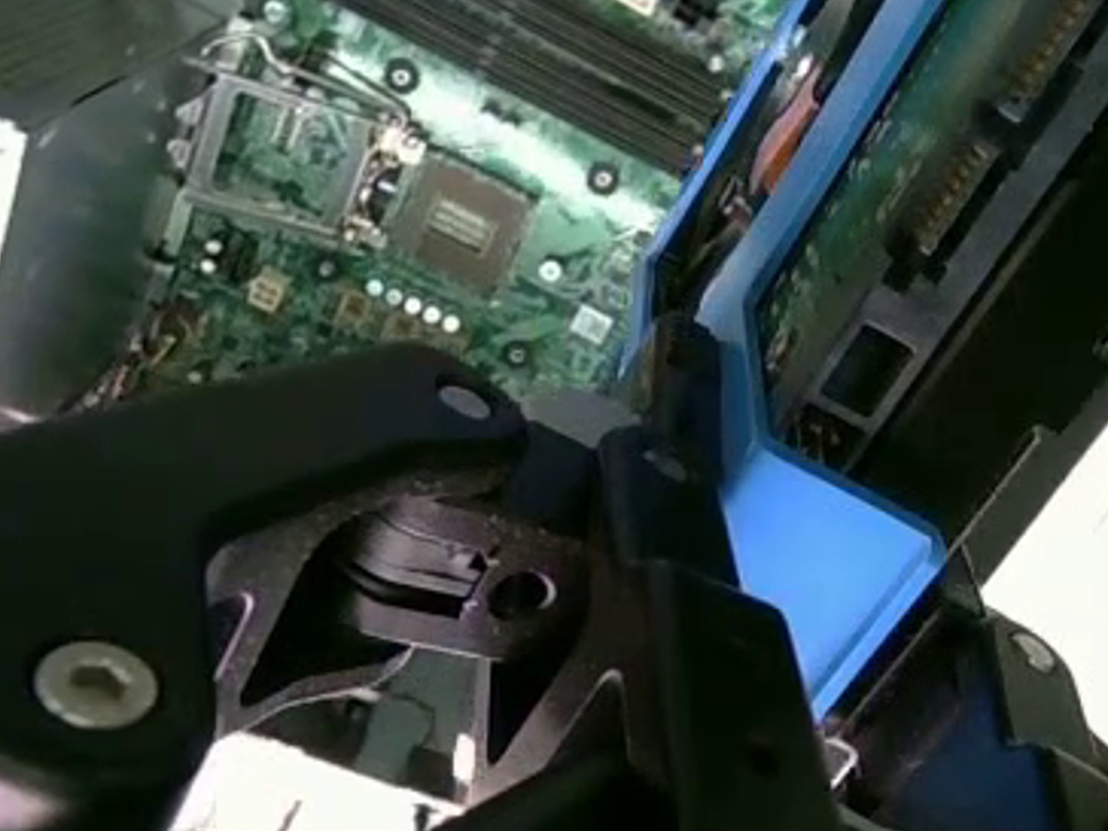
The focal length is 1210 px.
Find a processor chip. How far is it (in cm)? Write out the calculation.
Pixel: (455, 223)
Opposite edges: (406, 197), (517, 249)
Size in pixels = sqrt((517 - 406)^2 + (249 - 197)^2) = 123 px
Physical size: about 4.2 cm
Depth = focal length * physical size / size in pixels = 1210 * 4.2 / 123 = 41.3 cm
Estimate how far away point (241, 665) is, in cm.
9.4
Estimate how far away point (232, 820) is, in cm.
58.6
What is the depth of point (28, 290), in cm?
31.8
